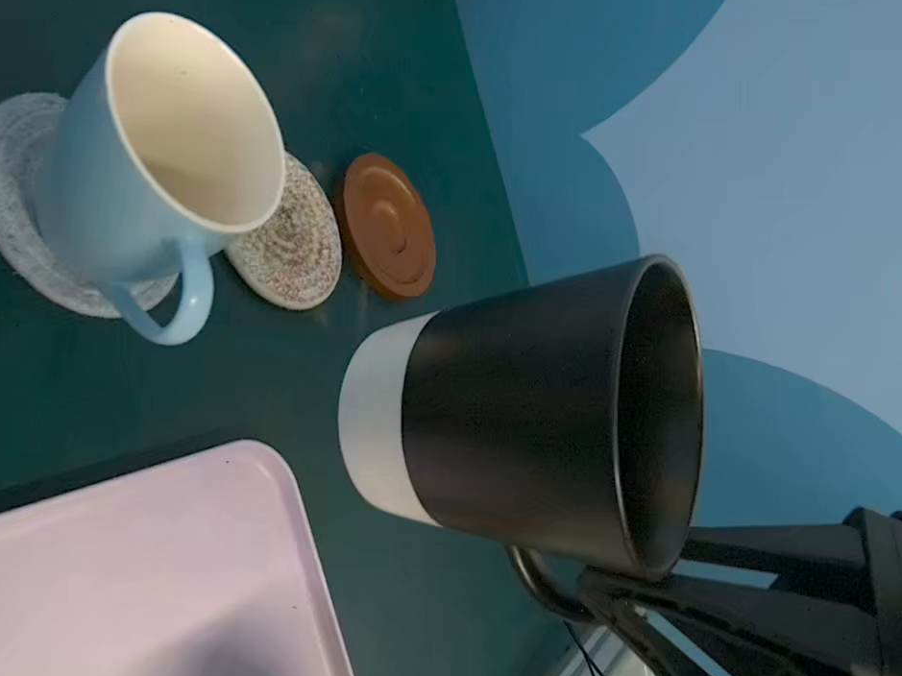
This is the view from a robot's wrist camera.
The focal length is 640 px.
* **distant one of the light blue mug at x=200, y=181, the black cup at x=520, y=406:** The light blue mug
* **the black cup at x=520, y=406 maximum length:** 12.7 cm
